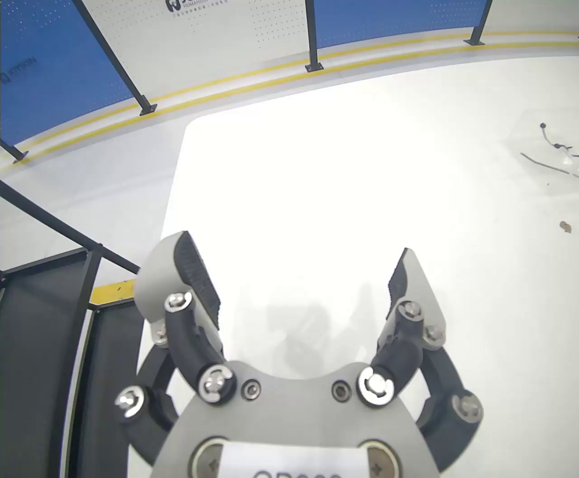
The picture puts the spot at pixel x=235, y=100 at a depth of 153.8 centimeters.
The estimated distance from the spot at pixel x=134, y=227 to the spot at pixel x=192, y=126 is 104.6 centimeters.
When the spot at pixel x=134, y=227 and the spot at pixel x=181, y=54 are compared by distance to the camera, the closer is the spot at pixel x=134, y=227.
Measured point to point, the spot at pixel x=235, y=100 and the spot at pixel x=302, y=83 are 51.6 centimeters apart.
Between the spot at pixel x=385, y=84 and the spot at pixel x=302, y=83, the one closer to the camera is the spot at pixel x=385, y=84.
